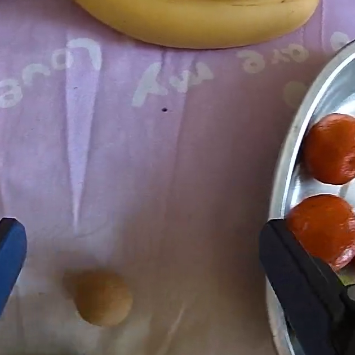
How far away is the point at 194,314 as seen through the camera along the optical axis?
16.1 cm

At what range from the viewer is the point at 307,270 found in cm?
9.0

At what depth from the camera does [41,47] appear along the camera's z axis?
0.15m

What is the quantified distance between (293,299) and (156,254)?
0.08m

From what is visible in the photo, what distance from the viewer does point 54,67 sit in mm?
154

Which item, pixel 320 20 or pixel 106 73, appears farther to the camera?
pixel 320 20

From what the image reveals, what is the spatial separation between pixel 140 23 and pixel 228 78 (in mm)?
56

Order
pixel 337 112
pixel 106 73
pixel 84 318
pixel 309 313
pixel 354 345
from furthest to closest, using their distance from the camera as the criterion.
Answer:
pixel 337 112, pixel 106 73, pixel 84 318, pixel 309 313, pixel 354 345

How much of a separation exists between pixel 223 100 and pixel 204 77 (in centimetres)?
1.6

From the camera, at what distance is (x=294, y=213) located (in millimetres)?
157

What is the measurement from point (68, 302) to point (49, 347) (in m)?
0.03

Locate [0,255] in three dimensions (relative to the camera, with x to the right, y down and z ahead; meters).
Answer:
(-0.051, 0.025, 0.091)

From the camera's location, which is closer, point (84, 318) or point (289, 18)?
point (84, 318)

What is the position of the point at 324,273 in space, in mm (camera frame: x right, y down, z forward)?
(41, 27, 87)

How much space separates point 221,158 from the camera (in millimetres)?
172

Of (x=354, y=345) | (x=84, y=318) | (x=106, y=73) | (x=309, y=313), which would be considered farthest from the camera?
(x=106, y=73)

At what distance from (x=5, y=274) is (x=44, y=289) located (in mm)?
58

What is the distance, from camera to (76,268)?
5.92 inches

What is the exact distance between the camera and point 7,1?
0.497 feet

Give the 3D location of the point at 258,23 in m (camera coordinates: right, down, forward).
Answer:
(0.046, -0.081, 0.170)

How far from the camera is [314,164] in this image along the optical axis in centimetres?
16.7

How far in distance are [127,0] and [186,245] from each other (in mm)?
118

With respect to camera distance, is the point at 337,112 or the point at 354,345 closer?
the point at 354,345
